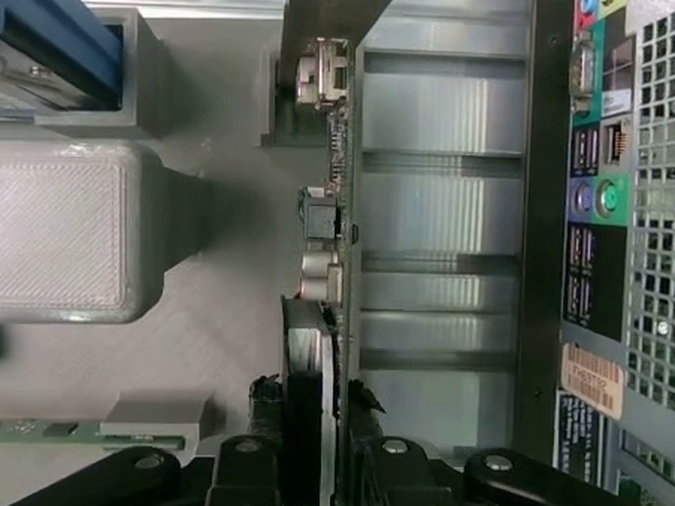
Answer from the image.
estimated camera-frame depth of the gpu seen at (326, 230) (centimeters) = 14.5
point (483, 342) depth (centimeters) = 24.8
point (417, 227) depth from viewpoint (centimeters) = 24.1
